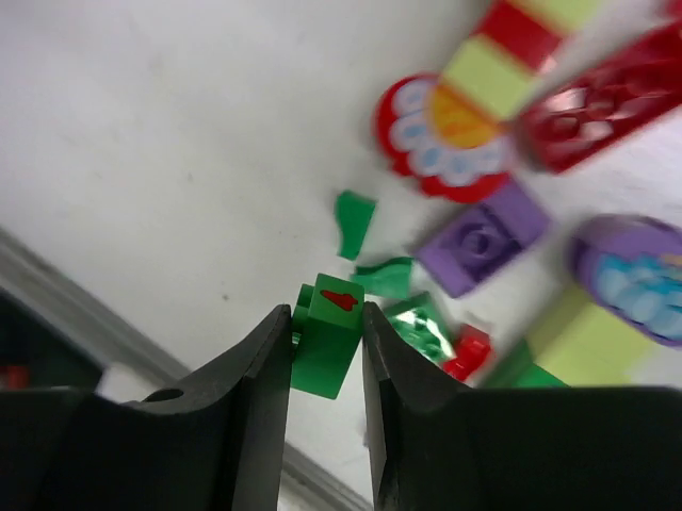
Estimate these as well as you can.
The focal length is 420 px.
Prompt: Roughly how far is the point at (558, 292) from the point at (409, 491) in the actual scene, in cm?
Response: 18.7

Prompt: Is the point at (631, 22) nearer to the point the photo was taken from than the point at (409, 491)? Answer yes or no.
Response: no

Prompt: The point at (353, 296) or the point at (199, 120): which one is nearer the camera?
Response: point at (353, 296)

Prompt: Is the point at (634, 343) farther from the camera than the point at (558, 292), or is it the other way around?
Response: point at (558, 292)

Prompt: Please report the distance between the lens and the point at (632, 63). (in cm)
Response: 16.7

